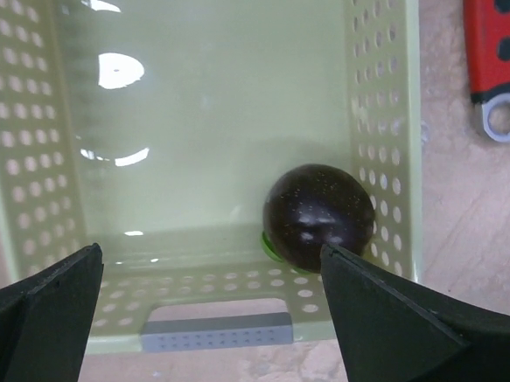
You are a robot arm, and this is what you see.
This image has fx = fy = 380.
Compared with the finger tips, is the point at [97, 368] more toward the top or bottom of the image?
bottom

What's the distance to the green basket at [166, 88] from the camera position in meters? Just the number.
0.255

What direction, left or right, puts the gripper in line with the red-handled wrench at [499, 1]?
right

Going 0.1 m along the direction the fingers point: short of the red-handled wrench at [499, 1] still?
yes

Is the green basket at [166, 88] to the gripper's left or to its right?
left

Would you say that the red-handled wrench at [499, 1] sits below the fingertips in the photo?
no

